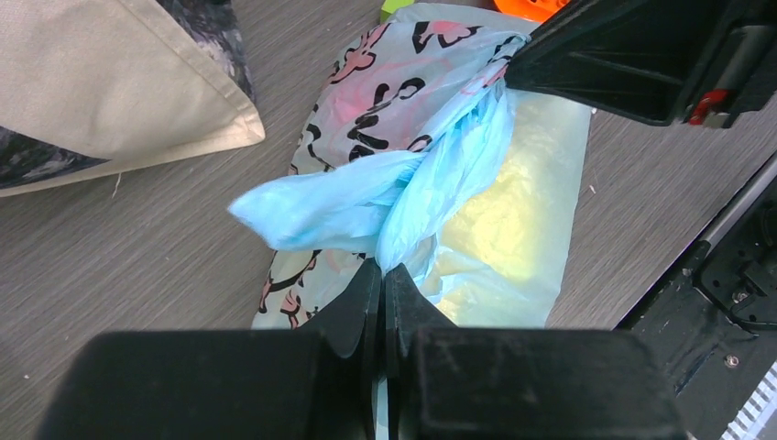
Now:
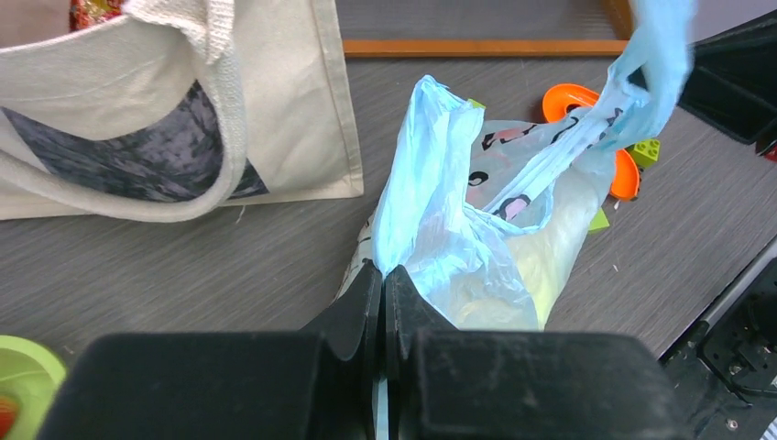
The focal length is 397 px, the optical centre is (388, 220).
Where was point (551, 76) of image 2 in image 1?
out of view
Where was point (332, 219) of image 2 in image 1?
[230, 175]
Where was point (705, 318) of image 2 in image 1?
[706, 237]
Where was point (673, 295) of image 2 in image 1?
[667, 214]
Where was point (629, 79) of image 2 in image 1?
moved
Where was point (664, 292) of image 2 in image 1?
[655, 212]
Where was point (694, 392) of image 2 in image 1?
[687, 328]
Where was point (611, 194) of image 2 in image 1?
hidden
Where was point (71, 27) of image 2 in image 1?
out of view
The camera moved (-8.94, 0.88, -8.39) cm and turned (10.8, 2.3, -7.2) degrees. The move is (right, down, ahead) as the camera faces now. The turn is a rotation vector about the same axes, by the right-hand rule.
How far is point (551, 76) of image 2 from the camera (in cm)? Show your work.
Same point in image 1: out of view, so can't triangulate
Estimated depth ≈ 55.8 cm
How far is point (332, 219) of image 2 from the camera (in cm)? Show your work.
Same point in image 1: (230, 175)
Lens distortion: small
With the camera's turn undone = (230, 175) rotated by (-10.8, -2.3, 7.2) degrees = (215, 229)
Parallax in x = 215 - 332 = -117 px
Pixels from centre = 215 - 388 = -173 px
Depth = (focal length × move right - pixels from centre × move ahead) / parallax = (397 × (-8.94) - (-173) × (-8.39)) / (-117) = (-3549.18 - 1451.47) / (-117) = -5000.65 / (-117) = 42.7 cm
